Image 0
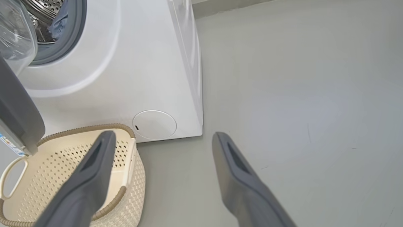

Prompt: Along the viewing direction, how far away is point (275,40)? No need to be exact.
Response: 0.88 meters

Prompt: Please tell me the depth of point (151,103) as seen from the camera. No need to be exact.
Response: 0.52 meters

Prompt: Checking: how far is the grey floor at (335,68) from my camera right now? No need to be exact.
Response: 0.71 meters

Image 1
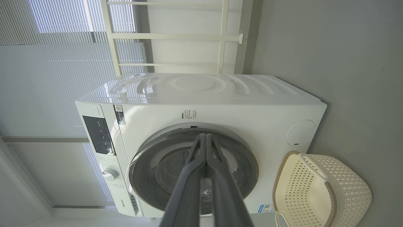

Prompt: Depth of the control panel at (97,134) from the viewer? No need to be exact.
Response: 0.50 meters

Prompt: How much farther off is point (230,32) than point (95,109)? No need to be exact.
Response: 0.68 meters

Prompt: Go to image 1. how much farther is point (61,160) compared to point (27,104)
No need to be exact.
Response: 0.32 meters

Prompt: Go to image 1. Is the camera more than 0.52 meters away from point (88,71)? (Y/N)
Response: Y

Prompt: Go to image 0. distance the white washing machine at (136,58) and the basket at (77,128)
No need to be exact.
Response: 0.22 meters

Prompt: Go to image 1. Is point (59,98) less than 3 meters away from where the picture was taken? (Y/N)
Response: Y

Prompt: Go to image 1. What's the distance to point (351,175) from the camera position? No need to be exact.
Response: 0.38 meters

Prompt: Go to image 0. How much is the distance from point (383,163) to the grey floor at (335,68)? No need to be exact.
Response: 0.30 meters

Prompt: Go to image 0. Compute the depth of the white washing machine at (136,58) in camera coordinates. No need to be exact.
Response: 0.44 meters

